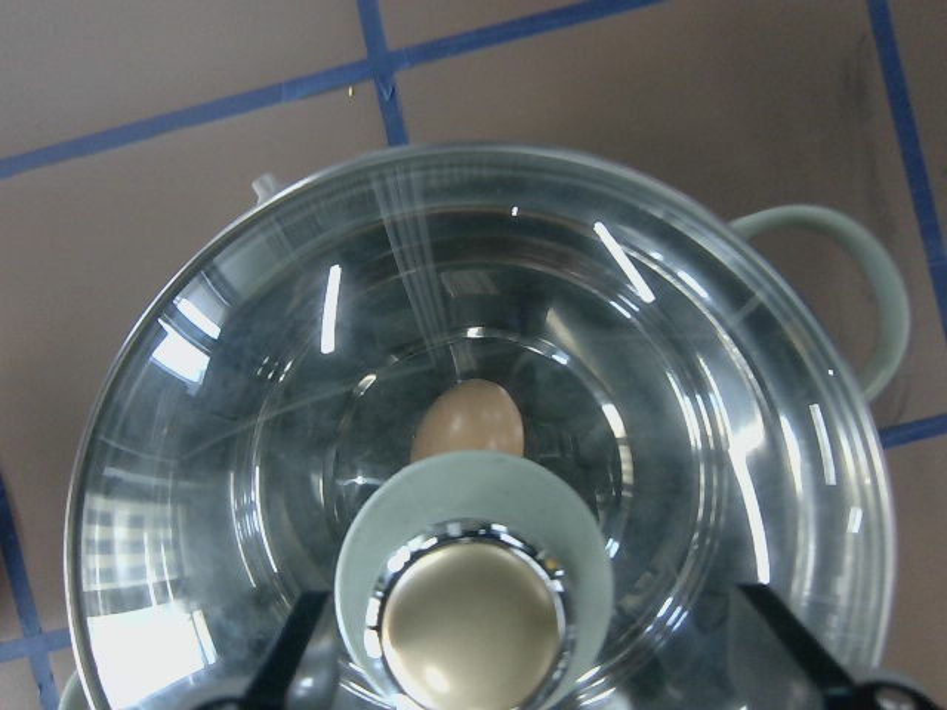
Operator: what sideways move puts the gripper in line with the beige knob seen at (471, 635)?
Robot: Left 13 mm.
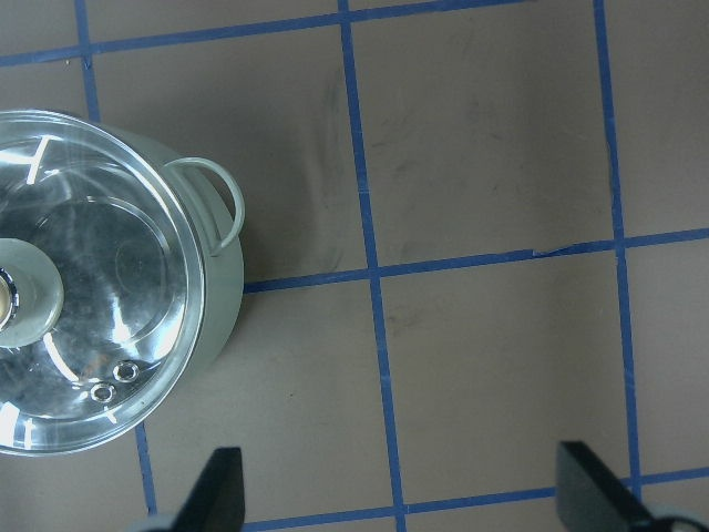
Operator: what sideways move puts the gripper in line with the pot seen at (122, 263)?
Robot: Left 197 mm.
